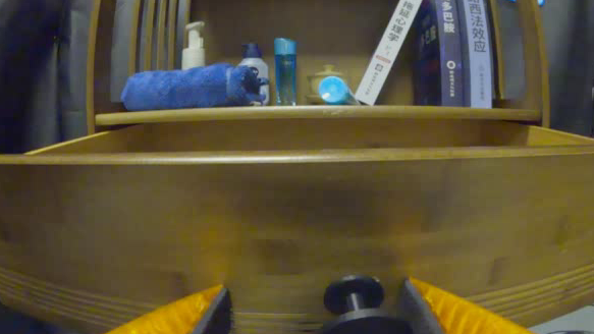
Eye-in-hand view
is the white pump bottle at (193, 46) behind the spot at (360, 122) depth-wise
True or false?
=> True
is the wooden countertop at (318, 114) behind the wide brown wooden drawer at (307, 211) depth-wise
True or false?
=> True
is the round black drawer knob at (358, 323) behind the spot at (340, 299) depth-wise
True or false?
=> False
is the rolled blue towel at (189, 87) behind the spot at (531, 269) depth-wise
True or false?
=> True
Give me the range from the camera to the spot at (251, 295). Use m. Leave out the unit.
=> 0.141
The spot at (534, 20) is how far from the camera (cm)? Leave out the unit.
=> 30.0
